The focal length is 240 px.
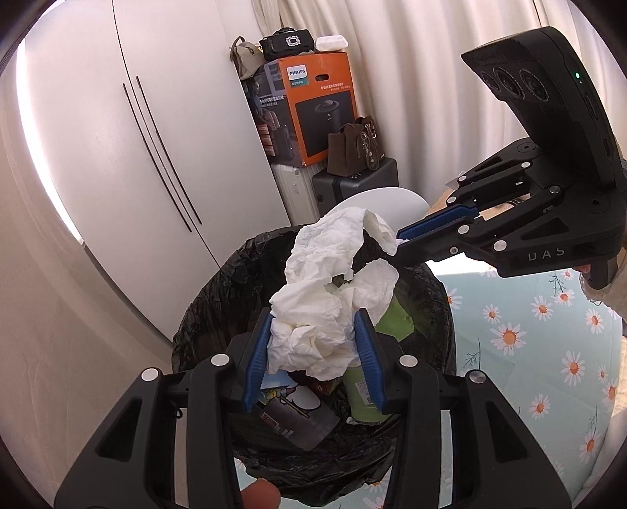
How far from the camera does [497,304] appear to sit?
0.316m

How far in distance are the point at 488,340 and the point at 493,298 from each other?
84mm

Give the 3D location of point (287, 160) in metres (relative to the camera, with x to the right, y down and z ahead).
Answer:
(-0.126, -0.466, 1.126)

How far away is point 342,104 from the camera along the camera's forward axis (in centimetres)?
102.6

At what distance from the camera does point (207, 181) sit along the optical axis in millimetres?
1018

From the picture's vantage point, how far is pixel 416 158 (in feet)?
3.418

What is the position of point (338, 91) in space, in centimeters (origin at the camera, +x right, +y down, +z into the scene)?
(12.7, -78.8, 97.2)

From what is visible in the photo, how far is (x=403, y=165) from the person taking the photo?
3.689ft

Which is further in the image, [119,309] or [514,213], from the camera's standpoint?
[119,309]

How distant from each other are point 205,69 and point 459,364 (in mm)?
1312

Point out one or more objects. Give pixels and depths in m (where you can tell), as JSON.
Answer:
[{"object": "long crumpled white tissue", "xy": [325, 301], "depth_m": 0.113}, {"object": "green carton", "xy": [392, 317]}, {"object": "light blue daisy tablecloth", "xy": [549, 345]}, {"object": "open black-lined trash bin", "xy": [220, 297], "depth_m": 0.248}]

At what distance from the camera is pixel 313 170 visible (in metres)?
1.135

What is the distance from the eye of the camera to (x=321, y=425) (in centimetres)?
20.8

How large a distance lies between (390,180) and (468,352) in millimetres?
995

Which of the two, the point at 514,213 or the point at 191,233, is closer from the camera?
the point at 514,213

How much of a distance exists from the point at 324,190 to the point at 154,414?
3.734ft

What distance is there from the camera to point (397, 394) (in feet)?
0.216

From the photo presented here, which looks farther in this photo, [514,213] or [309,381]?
[309,381]
